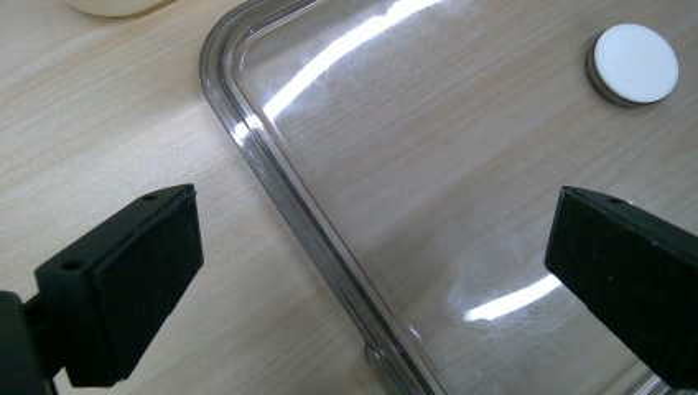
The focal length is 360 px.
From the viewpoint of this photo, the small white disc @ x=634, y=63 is 14.5cm away.
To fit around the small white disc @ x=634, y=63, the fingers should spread 3.5cm.
